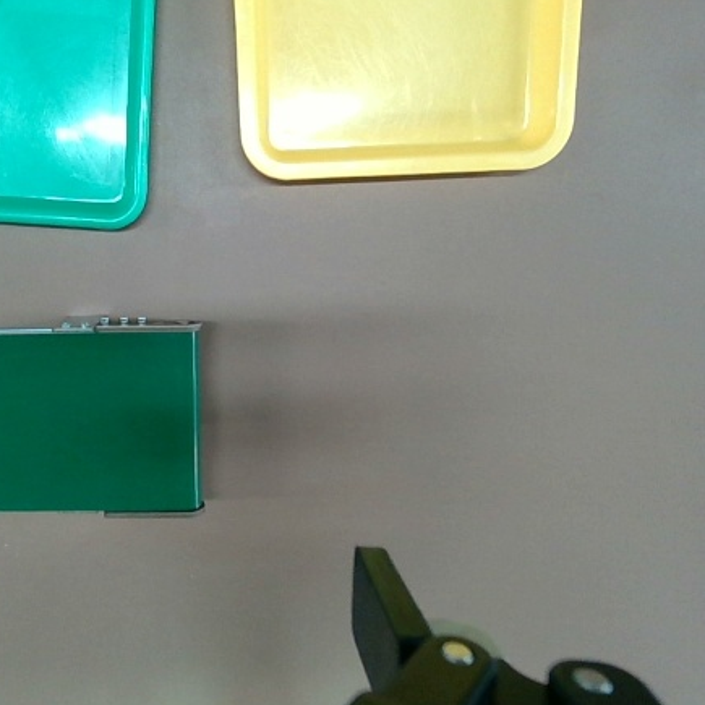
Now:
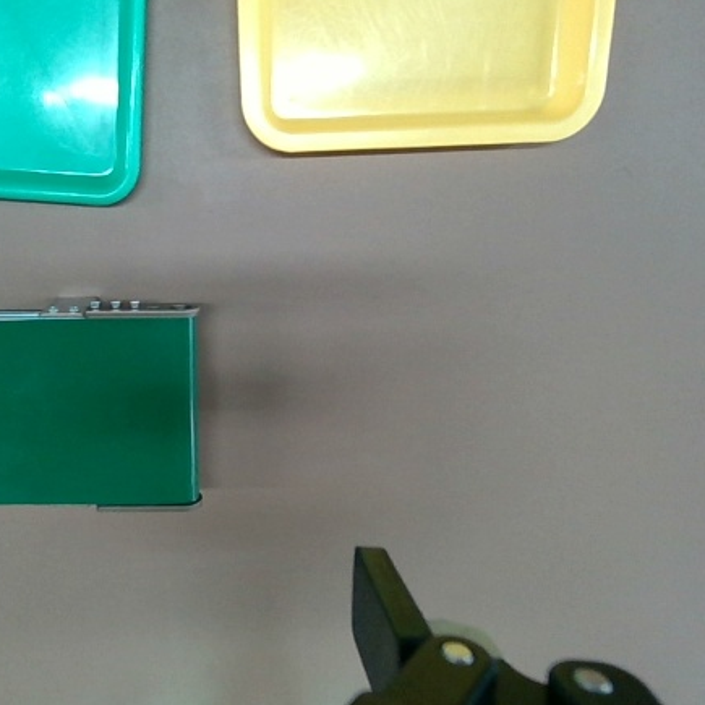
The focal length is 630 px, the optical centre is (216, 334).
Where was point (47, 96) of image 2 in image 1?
[62, 130]
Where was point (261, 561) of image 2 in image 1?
[262, 569]
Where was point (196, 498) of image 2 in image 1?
[200, 505]
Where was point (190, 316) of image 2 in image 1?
[193, 331]
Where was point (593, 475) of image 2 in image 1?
[579, 485]
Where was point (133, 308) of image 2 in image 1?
[140, 323]
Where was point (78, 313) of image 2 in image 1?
[89, 328]
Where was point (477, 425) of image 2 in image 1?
[466, 436]
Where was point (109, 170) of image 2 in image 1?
[118, 197]
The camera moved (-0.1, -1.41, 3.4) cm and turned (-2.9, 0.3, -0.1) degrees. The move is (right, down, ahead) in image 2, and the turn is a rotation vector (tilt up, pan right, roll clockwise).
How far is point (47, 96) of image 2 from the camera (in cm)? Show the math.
In image 1: (62, 130)
Lens distortion: small
Without the rotation = (62, 130) rotated by (2.9, -0.3, 0.1) degrees = (56, 94)
Disparity in x = 56 - 47 = 9 px, too small to triangulate
Depth ~ 48.1 cm
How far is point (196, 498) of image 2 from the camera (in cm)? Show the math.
In image 1: (200, 505)
Lens distortion: small
Without the rotation = (200, 505) rotated by (2.9, -0.3, 0.1) degrees = (197, 471)
Disparity in y = 471 - 498 = -27 px
Pixels from centre = 471 - 334 = 137 px
Depth = (focal length * move down - pixels from centre * move ahead) / disparity = (630 * (-1.41) - 137 * 3.4) / (-27) = (-888.3 - 465.8) / (-27) = -1354.1 / (-27) = 50.2 cm
